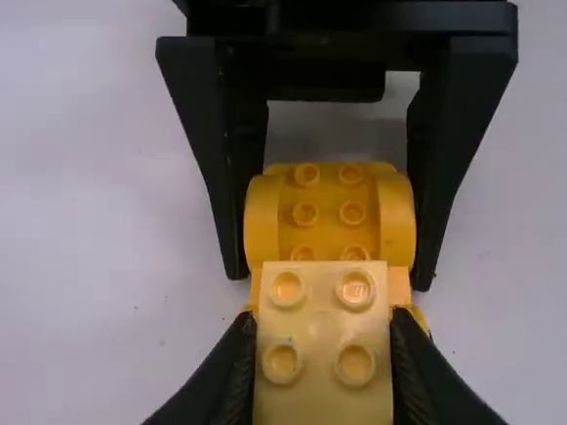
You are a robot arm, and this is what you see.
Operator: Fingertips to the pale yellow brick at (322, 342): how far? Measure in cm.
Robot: 0.9 centimetres
